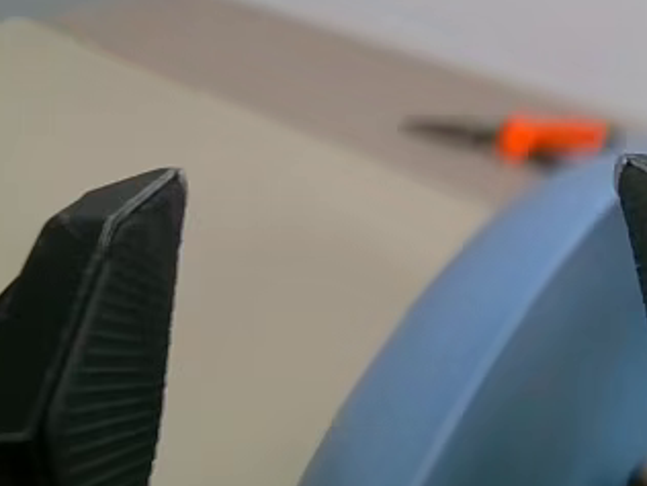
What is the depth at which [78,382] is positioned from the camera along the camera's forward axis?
0.065 m

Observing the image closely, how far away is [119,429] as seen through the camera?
0.074 metres

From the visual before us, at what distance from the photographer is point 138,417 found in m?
0.079

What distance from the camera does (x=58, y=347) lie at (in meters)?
0.064

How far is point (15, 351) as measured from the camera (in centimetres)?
6.4

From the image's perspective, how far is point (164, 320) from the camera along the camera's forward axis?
9.0 centimetres

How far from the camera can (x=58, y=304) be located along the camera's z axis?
6.8cm
